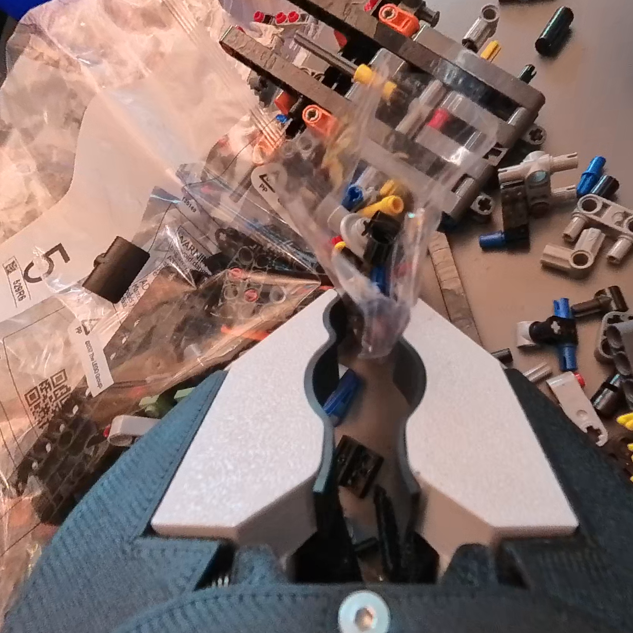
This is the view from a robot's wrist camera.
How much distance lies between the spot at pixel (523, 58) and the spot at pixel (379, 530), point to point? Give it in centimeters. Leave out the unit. 19
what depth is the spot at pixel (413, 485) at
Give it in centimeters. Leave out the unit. 7
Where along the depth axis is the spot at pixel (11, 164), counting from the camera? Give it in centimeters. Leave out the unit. 22
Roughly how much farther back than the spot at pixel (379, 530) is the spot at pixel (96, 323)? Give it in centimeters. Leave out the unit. 4
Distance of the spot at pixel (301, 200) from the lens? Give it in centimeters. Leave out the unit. 15
